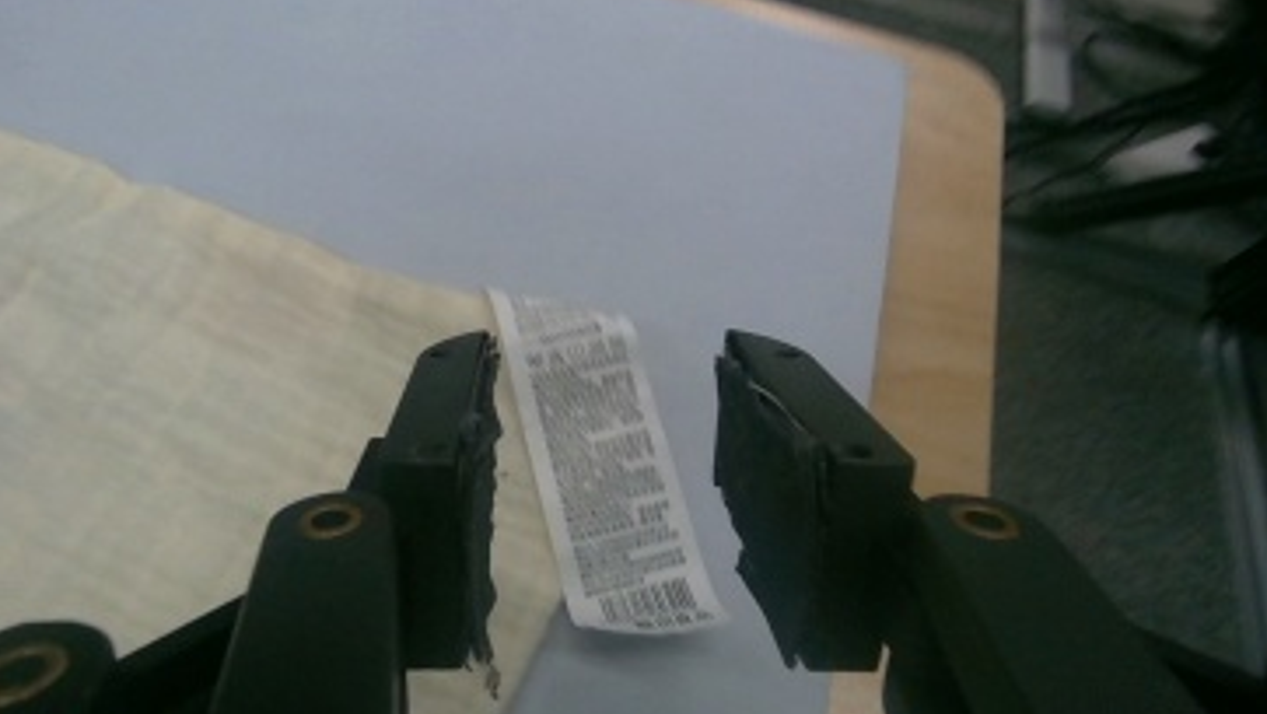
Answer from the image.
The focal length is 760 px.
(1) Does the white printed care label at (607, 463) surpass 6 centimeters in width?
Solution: No
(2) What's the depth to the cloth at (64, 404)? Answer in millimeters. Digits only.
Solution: 171
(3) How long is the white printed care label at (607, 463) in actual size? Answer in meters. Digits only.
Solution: 0.081
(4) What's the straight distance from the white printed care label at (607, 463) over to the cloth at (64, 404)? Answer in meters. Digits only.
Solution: 0.124
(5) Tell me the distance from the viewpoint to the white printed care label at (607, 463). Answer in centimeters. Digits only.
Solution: 16.9
